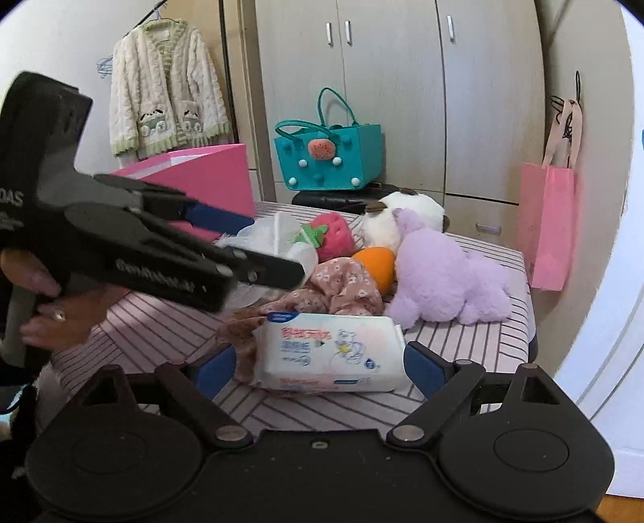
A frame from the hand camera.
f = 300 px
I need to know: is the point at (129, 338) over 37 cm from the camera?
no

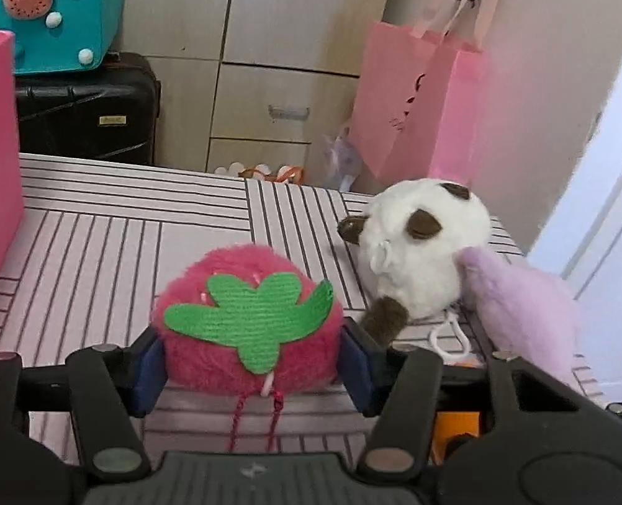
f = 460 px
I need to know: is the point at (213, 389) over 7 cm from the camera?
yes

